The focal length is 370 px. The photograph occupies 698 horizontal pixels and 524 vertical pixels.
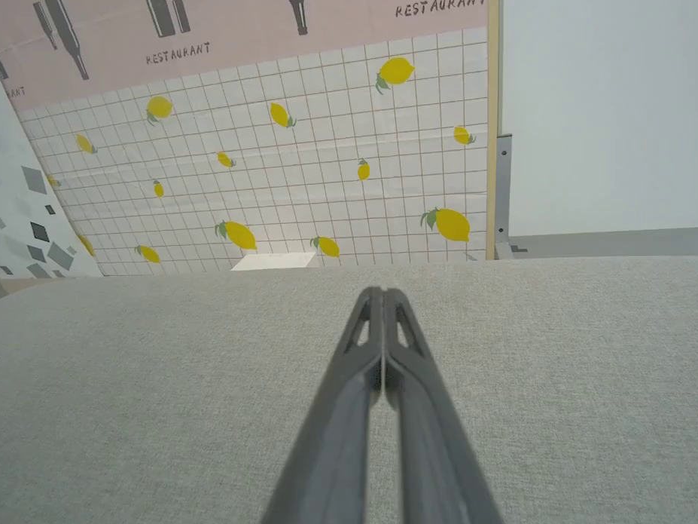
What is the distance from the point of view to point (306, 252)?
3.460ft

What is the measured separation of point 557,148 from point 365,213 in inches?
20.83

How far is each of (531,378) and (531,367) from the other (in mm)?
11

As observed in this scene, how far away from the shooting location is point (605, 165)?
0.92 m

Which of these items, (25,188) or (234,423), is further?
(25,188)

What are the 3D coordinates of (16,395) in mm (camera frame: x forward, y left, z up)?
(336, 297, -119)

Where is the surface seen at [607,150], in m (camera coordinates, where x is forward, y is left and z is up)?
(0.905, -0.663, 0.286)

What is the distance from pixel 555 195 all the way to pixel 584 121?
0.20m

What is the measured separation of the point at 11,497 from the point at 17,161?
127.6 cm

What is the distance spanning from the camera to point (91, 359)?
36.3 cm

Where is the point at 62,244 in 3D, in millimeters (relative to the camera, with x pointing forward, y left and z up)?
(1280, 962, 58)

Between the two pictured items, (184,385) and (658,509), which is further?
(184,385)

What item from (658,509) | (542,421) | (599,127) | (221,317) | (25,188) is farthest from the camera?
(25,188)

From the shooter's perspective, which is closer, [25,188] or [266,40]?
[266,40]

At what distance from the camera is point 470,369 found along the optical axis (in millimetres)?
267

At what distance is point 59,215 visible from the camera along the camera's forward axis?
1.21 m

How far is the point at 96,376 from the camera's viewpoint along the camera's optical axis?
337 mm

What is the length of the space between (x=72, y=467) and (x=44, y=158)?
1.20 m

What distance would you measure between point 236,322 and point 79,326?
20.4cm

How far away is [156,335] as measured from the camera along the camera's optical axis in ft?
1.25

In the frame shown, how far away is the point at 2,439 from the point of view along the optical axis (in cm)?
29.0

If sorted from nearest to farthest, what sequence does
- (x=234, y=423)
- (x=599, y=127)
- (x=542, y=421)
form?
(x=542, y=421) → (x=234, y=423) → (x=599, y=127)

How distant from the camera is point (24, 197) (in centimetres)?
121.2
